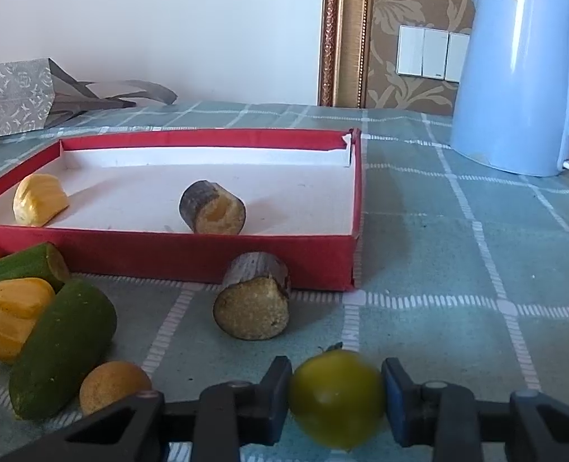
distance camera point x=76, y=61
Give it in metres.
approx. 0.848m

From where this photo was taken, how far away is point x=440, y=323, in metres?
approx. 0.202m

Which one is less deep in the scene, point x=526, y=189 or point x=536, y=369?
point x=536, y=369

